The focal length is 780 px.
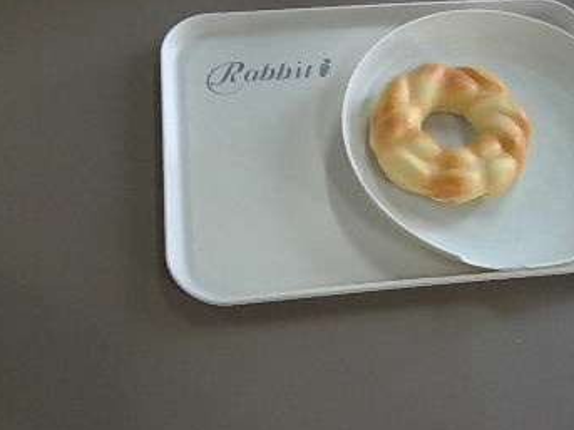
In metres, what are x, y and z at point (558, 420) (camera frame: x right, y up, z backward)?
(0.150, -0.114, -0.423)

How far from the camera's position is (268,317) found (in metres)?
0.454

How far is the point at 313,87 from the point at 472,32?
119mm

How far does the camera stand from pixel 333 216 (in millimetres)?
484

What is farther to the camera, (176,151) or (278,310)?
(176,151)

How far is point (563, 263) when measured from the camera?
1.516ft

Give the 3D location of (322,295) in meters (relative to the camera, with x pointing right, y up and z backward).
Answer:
(0.021, -0.047, -0.456)

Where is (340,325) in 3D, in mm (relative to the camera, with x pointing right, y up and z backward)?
(31, -64, -451)

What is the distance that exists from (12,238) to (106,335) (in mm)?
88

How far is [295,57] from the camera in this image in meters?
0.546

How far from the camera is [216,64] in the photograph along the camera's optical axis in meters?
0.542

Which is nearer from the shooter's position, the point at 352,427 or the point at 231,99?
the point at 352,427

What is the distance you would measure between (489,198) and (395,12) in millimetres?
163

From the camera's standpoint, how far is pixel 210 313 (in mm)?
455

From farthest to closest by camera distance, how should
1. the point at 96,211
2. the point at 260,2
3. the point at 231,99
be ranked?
the point at 260,2 > the point at 231,99 > the point at 96,211

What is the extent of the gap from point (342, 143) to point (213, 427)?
7.82 inches

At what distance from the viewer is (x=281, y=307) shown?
0.457 metres

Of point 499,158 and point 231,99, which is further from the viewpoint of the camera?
point 231,99

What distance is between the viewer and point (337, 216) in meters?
0.484

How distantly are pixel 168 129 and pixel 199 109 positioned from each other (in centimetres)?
2.7

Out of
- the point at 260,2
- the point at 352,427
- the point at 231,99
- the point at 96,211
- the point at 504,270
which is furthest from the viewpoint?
the point at 260,2

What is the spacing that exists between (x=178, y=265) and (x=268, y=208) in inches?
2.60

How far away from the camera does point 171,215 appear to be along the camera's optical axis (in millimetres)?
481
